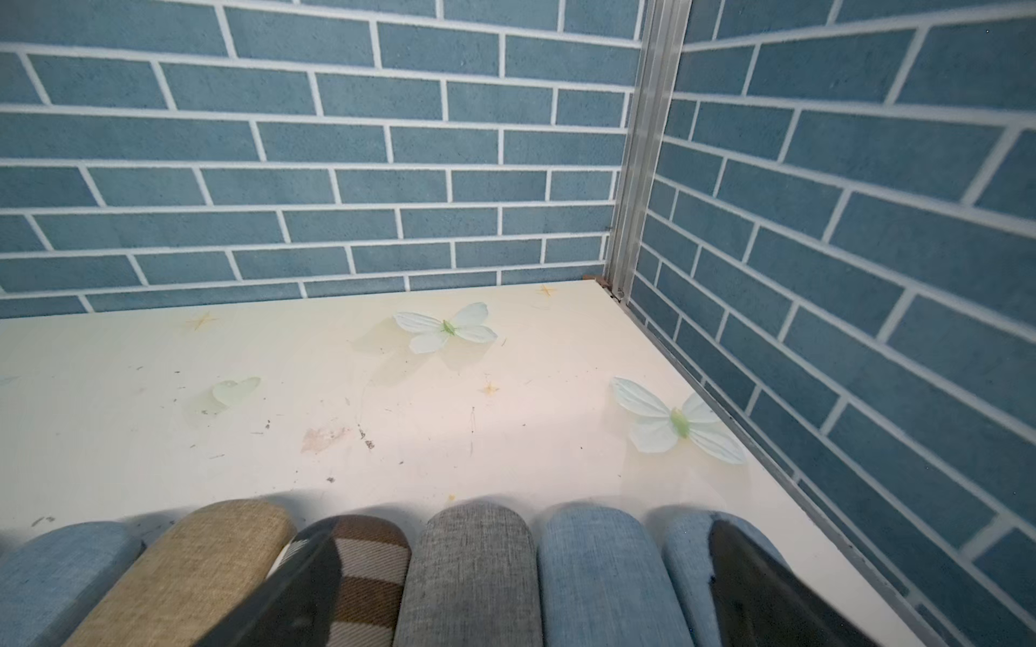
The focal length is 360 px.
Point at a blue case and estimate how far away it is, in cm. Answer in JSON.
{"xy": [606, 577], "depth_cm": 17.2}
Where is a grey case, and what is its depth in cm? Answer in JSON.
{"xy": [473, 572], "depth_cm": 17.1}
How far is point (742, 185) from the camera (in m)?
0.36
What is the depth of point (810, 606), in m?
0.07
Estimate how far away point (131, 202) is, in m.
0.39
